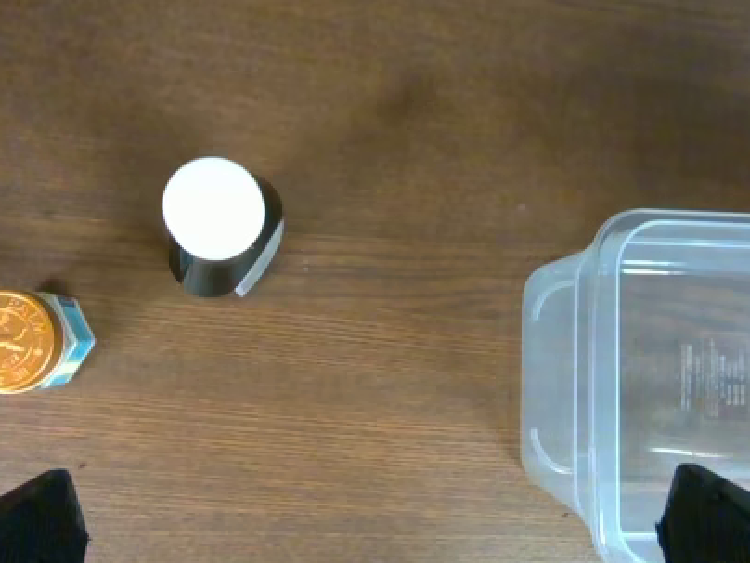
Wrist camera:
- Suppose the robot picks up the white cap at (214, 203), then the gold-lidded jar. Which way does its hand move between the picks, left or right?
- Left
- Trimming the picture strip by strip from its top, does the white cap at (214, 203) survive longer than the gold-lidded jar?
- No
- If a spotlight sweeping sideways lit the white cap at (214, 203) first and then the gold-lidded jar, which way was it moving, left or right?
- Left
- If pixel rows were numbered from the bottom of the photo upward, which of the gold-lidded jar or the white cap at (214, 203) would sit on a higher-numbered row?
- The white cap
